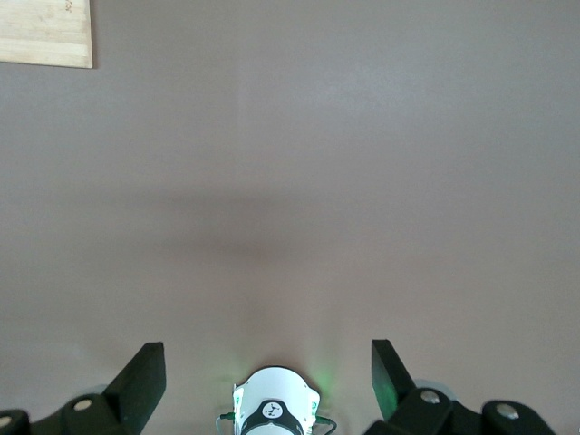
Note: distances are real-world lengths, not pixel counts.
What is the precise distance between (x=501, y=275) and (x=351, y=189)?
34.4 centimetres

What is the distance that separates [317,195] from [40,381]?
75.7cm

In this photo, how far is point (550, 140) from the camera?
616 mm

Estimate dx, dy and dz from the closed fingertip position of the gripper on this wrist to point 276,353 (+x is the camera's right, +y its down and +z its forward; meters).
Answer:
(-0.022, 0.229, 0.583)

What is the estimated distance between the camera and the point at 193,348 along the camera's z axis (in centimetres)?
75.3

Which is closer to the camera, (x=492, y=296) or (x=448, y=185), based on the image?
(x=448, y=185)

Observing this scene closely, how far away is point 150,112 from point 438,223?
57.2 centimetres

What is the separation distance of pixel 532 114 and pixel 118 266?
2.731 feet

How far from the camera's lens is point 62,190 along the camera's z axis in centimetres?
68.1

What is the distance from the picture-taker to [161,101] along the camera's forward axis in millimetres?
631

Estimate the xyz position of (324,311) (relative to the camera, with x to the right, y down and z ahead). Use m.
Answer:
(0.067, 0.189, 0.717)

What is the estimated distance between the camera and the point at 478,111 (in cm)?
61.1

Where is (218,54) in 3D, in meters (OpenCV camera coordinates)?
(-0.128, -0.286, 0.608)

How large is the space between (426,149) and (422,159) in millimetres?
20

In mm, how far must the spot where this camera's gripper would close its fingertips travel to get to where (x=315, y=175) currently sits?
510

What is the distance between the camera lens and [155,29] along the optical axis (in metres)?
0.60

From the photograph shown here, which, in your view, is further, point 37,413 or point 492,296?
point 37,413

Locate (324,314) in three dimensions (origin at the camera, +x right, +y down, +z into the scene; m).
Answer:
(0.067, 0.197, 0.720)

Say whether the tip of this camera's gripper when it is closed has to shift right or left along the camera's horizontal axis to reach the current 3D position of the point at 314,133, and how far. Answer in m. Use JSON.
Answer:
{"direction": "right", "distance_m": 0.050}

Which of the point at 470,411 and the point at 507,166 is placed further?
the point at 507,166

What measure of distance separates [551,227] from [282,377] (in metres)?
0.61

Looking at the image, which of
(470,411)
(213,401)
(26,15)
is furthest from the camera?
(213,401)

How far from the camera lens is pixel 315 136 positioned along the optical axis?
0.63 metres

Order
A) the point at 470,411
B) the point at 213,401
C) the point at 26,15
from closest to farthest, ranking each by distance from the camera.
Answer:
the point at 470,411 < the point at 26,15 < the point at 213,401

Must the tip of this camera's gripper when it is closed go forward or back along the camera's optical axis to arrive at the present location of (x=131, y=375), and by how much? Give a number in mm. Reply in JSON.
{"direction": "back", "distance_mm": 43}

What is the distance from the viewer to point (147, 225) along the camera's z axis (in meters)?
0.69

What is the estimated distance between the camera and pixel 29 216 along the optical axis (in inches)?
27.42
